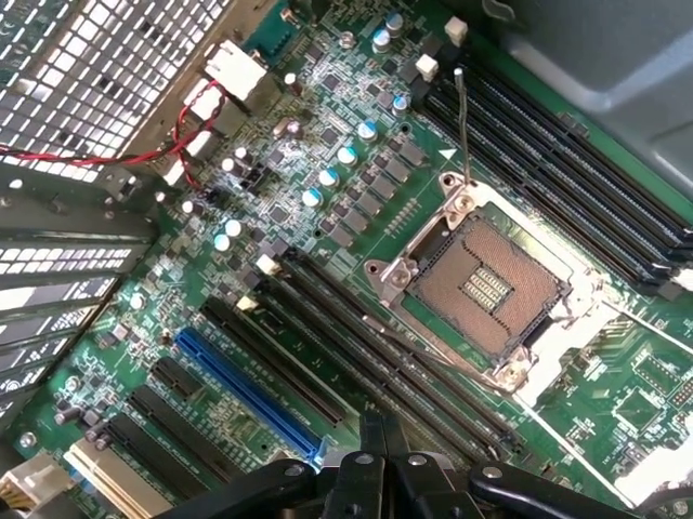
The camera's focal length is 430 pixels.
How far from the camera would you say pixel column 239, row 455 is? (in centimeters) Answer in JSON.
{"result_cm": 22.2}
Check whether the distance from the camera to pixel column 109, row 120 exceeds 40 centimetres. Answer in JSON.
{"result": false}
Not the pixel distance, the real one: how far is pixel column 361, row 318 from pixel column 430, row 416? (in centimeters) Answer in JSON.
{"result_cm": 5.9}
